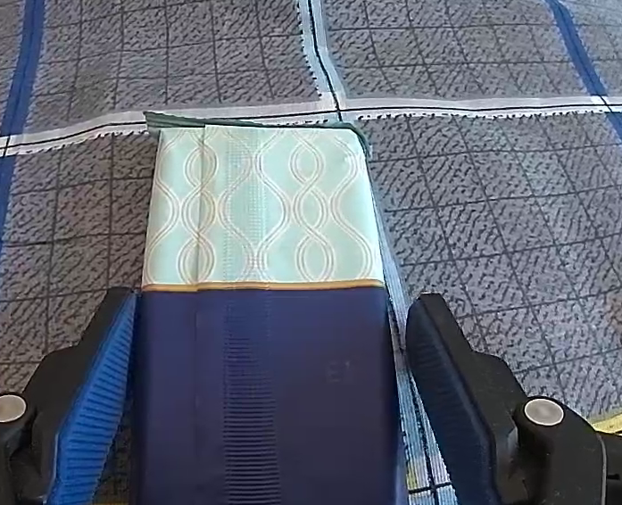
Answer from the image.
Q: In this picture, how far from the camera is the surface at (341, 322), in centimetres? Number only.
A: 11.5
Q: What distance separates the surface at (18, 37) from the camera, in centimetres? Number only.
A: 17.3
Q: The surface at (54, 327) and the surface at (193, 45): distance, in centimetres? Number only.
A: 10.6
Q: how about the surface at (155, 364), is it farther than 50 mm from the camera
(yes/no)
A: yes
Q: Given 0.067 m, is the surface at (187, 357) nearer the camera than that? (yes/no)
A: no
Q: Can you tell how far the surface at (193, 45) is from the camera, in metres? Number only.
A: 0.175
